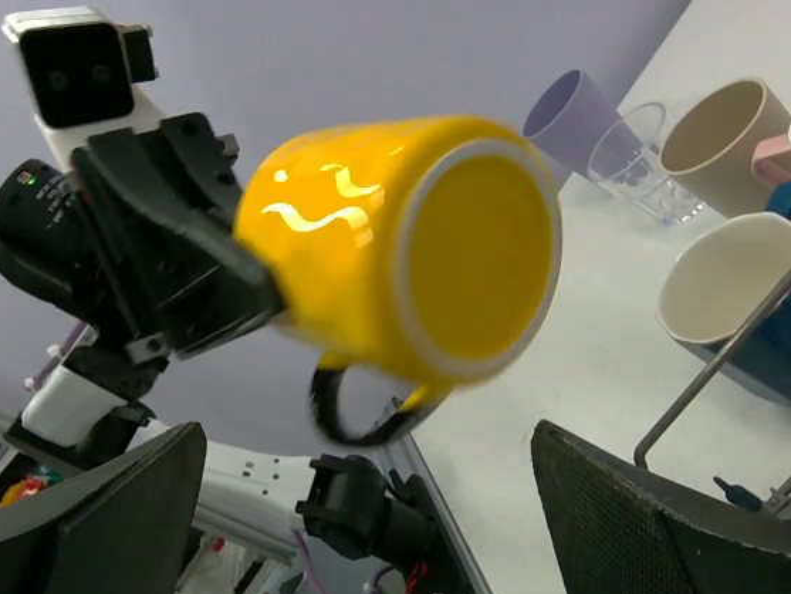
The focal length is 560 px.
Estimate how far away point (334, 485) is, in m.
0.543
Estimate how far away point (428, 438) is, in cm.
73.6
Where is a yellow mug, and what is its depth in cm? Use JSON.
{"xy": [408, 235], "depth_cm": 14.3}
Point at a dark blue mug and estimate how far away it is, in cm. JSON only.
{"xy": [726, 270], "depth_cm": 33.0}
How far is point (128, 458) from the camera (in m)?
0.115
